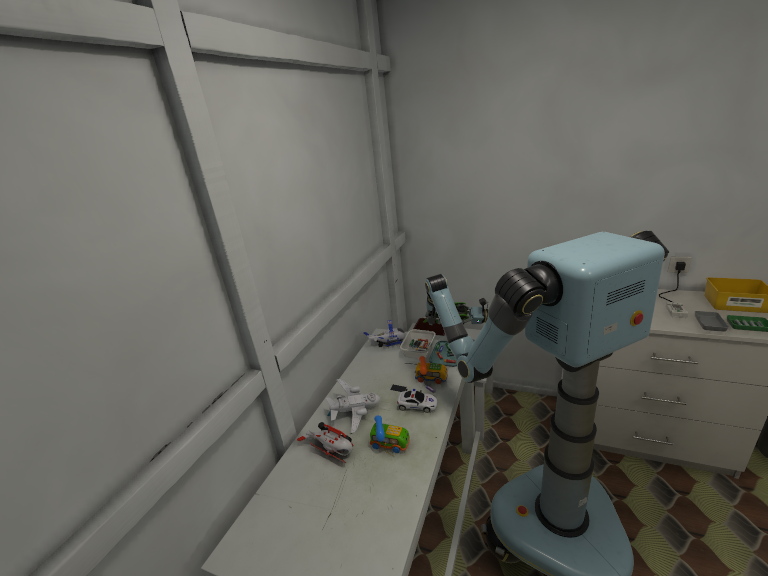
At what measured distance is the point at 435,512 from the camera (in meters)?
1.83

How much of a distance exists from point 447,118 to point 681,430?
190.1cm

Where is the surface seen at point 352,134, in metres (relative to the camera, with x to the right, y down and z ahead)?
(-0.143, -0.696, 1.727)

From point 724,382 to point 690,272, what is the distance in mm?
544

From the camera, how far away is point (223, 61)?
3.353 feet

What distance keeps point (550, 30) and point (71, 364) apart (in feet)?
6.81

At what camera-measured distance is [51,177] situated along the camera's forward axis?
68.1cm

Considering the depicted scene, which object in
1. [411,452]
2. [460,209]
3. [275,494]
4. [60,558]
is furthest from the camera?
[460,209]

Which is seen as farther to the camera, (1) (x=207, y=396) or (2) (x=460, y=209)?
(2) (x=460, y=209)

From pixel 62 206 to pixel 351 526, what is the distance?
101.1 cm

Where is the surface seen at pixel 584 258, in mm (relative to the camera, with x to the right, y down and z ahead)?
(519, -76, 986)

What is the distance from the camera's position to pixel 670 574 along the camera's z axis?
4.934ft

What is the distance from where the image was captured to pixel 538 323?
1111 millimetres

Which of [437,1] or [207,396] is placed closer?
[207,396]

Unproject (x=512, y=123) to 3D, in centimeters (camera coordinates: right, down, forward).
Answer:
(63.6, -81.4, 188.4)

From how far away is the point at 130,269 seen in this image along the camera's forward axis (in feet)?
2.70

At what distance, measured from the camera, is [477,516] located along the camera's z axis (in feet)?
5.89

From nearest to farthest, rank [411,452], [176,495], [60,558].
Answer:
[60,558] → [176,495] → [411,452]

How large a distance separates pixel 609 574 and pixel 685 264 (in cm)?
140.4

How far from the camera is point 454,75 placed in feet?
6.19

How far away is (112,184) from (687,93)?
2.10 meters

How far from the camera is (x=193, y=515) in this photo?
40.37 inches

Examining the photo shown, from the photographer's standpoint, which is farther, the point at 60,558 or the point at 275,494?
the point at 275,494
